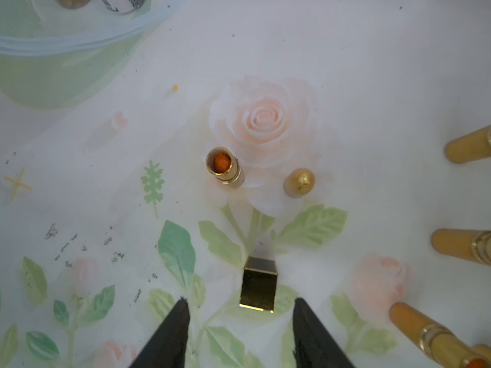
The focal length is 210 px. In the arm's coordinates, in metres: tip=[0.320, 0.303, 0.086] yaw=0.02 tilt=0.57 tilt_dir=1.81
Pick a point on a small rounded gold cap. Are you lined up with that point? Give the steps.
Small rounded gold cap: at (300, 182)
Spot straight below the gripper: (250, 276)
Offset right in the image ~ 0.032 m
Offset up in the image ~ 0.056 m
Image right, in the arm's axes = (cos(yaw), sin(yaw)) = (cos(0.02), sin(0.02)) = (1.000, 0.020)
Image up, in the arm's axes = (-sin(yaw), cos(yaw)) = (-0.020, 1.000)
Move = offset right * image right + offset up * image up = 0.032 * (1.000, 0.020) + 0.056 * (-0.020, 1.000) = (0.031, 0.057) m
New position = tip + move = (0.320, 0.303) + (0.031, 0.057) = (0.351, 0.360) m
Distance to move = sqrt(0.031**2 + 0.057**2) = 0.065 m
Lined up (within 0.02 m)? 0.065 >= 0.02, so no
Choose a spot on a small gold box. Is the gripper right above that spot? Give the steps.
Small gold box: at (259, 281)
Spot straight below the gripper: (250, 276)
Offset right in the image ~ 0.006 m
Offset up in the image ~ -0.002 m
Image right, in the arm's axes = (cos(yaw), sin(yaw)) = (cos(0.02), sin(0.02)) = (1.000, 0.020)
Image up, in the arm's axes = (-sin(yaw), cos(yaw)) = (-0.020, 1.000)
Move = offset right * image right + offset up * image up = 0.006 * (1.000, 0.020) + (-0.002) * (-0.020, 1.000) = (0.006, -0.002) m
New position = tip + move = (0.320, 0.303) + (0.006, -0.002) = (0.326, 0.301) m
Distance to move = sqrt(0.006**2 + (-0.002)**2) = 0.006 m
Lined up (within 0.02 m)? 0.006 < 0.02, so yes
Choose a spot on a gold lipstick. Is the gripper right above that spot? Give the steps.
Gold lipstick: at (486, 247)
Spot straight below the gripper: (250, 276)
Offset right in the image ~ 0.134 m
Offset up in the image ~ 0.021 m
Image right, in the arm's axes = (cos(yaw), sin(yaw)) = (cos(0.02), sin(0.02)) = (1.000, 0.020)
Image up, in the arm's axes = (-sin(yaw), cos(yaw)) = (-0.020, 1.000)
Move = offset right * image right + offset up * image up = 0.134 * (1.000, 0.020) + 0.021 * (-0.020, 1.000) = (0.134, 0.024) m
New position = tip + move = (0.320, 0.303) + (0.134, 0.024) = (0.454, 0.327) m
Distance to move = sqrt(0.134**2 + 0.024**2) = 0.136 m
Lined up (within 0.02 m)? 0.136 >= 0.02, so no
